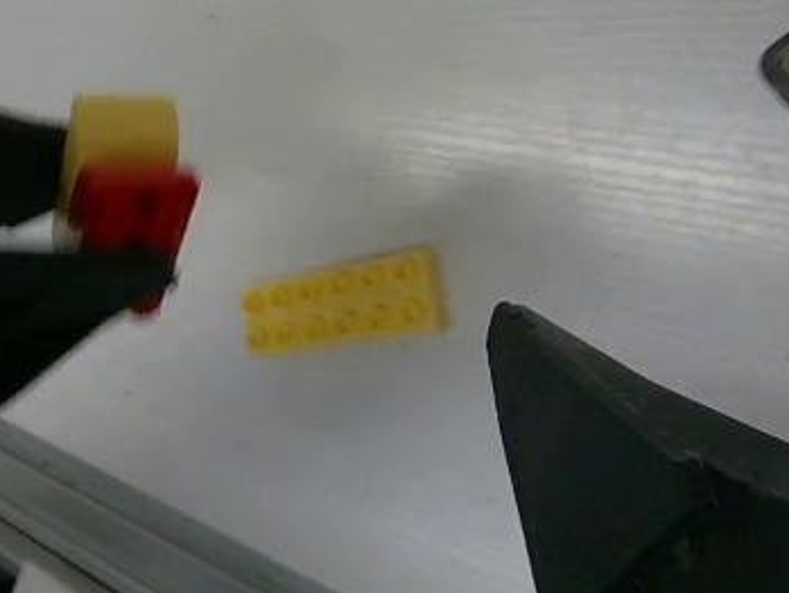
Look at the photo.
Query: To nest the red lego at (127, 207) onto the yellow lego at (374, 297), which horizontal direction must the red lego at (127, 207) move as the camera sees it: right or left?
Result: Right
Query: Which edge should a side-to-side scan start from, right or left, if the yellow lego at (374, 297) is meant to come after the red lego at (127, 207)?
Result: Left
